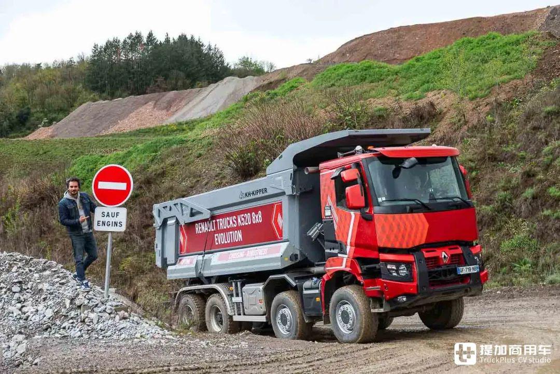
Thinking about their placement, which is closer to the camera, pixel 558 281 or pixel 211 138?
pixel 558 281

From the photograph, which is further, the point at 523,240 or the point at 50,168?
the point at 50,168

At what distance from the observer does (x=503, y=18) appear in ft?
109

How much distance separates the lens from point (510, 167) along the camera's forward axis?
16.4 meters

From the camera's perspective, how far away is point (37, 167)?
3397 centimetres

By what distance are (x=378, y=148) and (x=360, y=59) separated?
31.4 metres

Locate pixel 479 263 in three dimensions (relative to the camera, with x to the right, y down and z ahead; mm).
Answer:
(2741, 1042, 8336)

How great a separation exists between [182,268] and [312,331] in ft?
11.5

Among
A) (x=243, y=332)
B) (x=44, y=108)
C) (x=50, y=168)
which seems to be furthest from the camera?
(x=44, y=108)

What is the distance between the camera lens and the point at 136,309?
10.5 meters

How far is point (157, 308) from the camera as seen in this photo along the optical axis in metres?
12.1

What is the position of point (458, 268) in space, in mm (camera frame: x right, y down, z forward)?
(2355, 1077, 8016)

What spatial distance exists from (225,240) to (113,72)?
237ft

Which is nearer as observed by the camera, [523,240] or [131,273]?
[523,240]

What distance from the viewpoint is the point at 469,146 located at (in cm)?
1811

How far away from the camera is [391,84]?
27.4 metres

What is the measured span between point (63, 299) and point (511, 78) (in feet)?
56.8

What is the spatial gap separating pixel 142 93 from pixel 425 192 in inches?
2838

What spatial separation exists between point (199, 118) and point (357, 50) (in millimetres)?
16485

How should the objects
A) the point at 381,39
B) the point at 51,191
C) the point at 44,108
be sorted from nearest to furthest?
the point at 51,191 < the point at 381,39 < the point at 44,108

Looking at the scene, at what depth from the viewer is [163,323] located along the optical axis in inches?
397

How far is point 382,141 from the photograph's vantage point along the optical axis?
954cm

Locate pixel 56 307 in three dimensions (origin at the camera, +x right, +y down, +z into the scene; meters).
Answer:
(-3.55, 1.91, 9.66)
